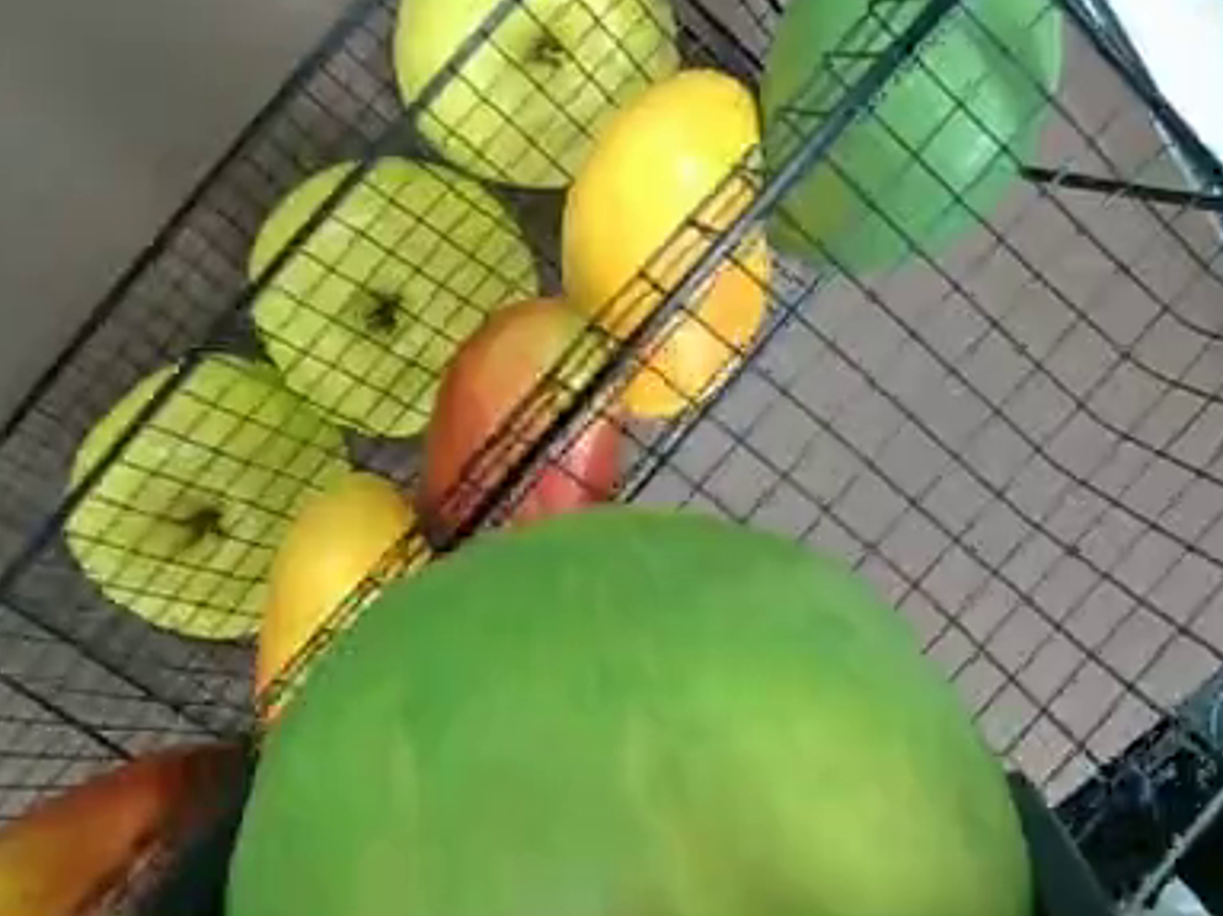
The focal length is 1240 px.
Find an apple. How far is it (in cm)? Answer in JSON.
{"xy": [624, 831], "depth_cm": 9.8}
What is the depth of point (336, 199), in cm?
44.7
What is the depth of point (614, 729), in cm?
10.4
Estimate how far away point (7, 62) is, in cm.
50.5
